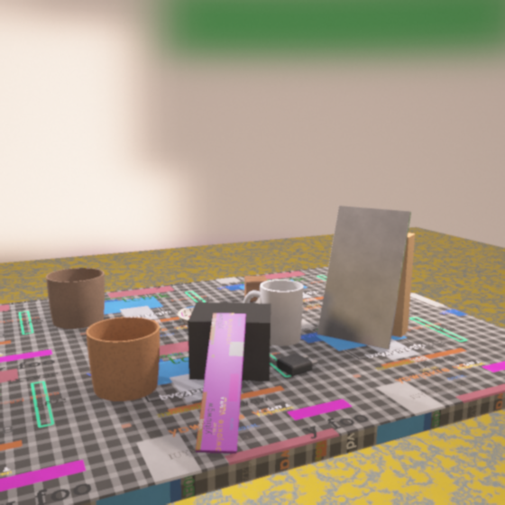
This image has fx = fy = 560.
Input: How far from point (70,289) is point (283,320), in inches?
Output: 14.9 inches
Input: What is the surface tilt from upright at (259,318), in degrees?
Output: 89 degrees
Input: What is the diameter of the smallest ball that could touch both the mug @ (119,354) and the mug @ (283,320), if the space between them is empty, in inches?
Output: 7.4 inches
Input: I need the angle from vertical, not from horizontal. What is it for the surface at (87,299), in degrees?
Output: 2 degrees
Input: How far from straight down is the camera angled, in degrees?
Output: 77 degrees
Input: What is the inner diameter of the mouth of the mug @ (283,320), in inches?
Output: 2.6 inches
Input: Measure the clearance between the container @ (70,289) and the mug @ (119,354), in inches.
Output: 7.8 inches
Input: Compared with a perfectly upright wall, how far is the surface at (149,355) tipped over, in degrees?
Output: 2 degrees
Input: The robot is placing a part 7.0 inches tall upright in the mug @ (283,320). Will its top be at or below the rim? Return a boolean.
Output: False
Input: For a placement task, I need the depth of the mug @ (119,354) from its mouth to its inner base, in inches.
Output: 3.2 inches
